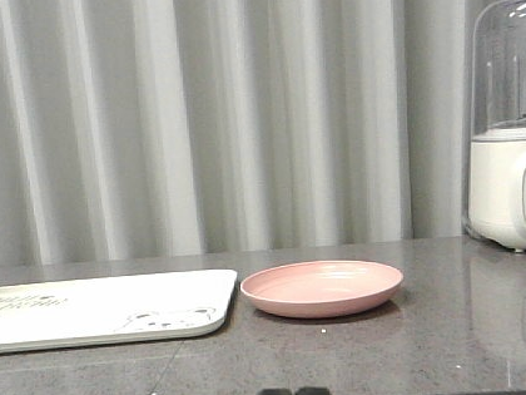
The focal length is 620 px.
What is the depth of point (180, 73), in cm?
105.3
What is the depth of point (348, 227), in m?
1.133
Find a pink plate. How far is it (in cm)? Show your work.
Pixel: (316, 289)
Endpoints: (241, 289), (397, 289)
Span in pixels = 397 - 241 = 156 px
Physical span ~ 18.8 cm
Depth = focal length * physical span / span in pixels = 620 * 18.8 / 156 = 74.7 cm
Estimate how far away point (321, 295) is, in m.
0.761
